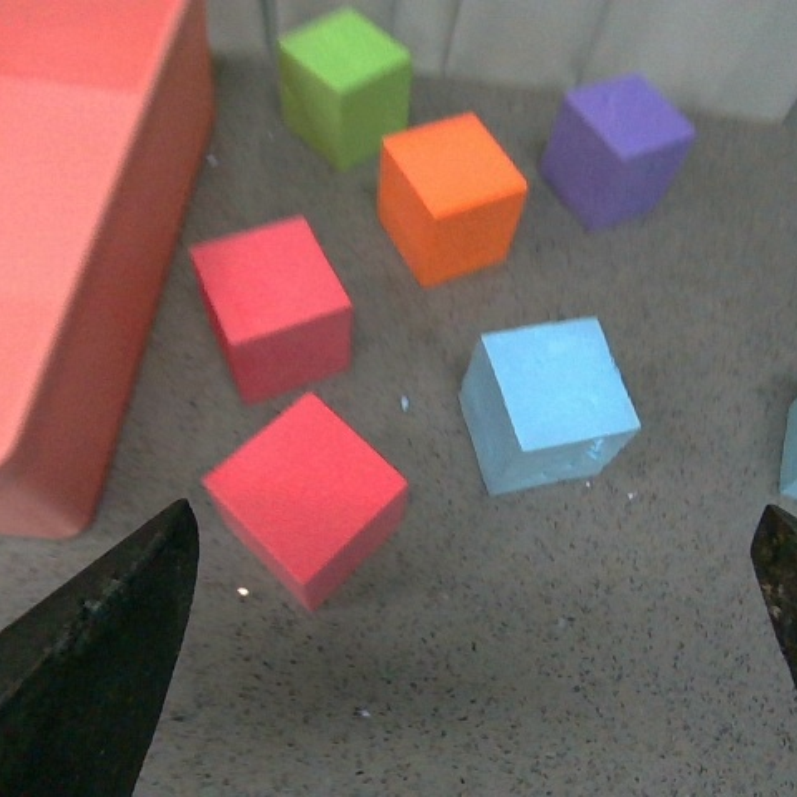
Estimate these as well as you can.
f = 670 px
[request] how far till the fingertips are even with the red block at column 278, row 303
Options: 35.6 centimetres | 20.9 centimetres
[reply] 20.9 centimetres
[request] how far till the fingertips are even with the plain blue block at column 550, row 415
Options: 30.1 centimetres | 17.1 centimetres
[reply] 17.1 centimetres
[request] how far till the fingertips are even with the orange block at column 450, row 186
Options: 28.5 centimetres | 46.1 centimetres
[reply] 28.5 centimetres
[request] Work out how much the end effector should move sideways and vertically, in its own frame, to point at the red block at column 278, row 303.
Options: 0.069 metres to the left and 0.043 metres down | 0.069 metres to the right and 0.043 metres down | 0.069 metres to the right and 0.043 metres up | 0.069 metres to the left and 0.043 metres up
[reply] 0.069 metres to the left and 0.043 metres down
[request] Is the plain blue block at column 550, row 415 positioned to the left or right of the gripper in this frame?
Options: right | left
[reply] right
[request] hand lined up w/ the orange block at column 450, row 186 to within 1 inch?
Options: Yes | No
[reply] Yes
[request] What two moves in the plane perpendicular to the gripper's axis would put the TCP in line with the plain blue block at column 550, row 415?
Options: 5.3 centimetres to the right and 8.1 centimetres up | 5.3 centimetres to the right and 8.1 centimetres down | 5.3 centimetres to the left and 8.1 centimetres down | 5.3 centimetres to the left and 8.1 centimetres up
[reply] 5.3 centimetres to the right and 8.1 centimetres down
